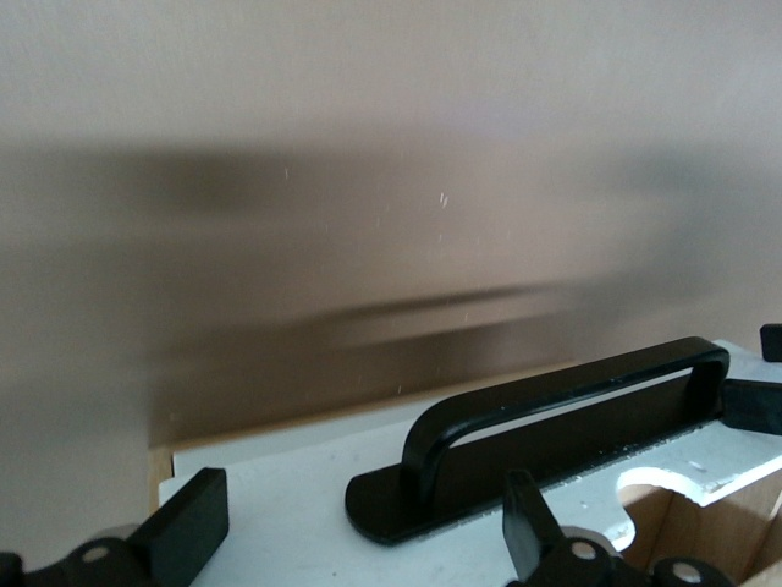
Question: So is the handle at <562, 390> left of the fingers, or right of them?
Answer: Right

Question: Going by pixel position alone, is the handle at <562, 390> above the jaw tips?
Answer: Yes

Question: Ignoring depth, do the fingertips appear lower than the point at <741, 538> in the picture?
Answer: No

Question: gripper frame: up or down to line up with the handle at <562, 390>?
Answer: Up

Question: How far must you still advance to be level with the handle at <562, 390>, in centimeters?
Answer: 2.5 centimeters

